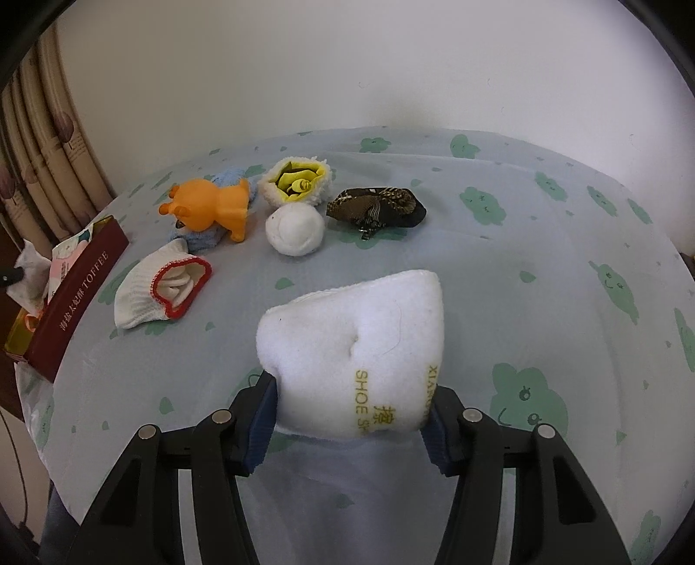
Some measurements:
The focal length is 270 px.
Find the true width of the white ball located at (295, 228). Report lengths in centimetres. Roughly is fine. 4 centimetres
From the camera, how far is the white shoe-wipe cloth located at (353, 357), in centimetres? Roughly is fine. 10 centimetres
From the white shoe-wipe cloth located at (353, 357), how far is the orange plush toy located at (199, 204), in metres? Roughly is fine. 0.18 metres
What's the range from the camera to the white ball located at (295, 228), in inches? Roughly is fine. 7 inches
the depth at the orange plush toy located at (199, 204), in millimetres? 186 millimetres
